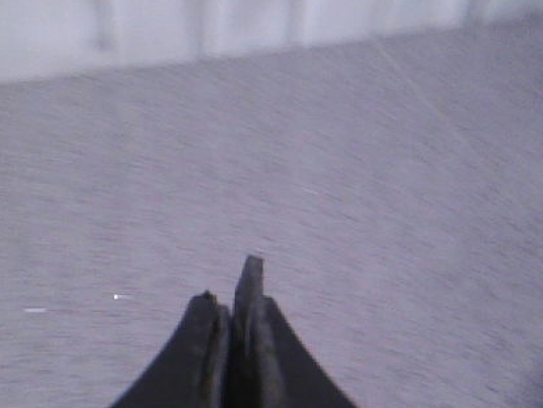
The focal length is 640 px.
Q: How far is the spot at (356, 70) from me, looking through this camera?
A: The depth is 653 millimetres.
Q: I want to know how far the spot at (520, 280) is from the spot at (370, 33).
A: Somewhere around 329 millimetres.
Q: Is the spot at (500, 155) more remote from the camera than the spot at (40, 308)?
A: Yep.
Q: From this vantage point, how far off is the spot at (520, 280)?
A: 475 millimetres, roughly.
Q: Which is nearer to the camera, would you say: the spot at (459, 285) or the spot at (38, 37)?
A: It's the spot at (459, 285).
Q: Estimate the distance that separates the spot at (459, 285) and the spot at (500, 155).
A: approx 166 millimetres
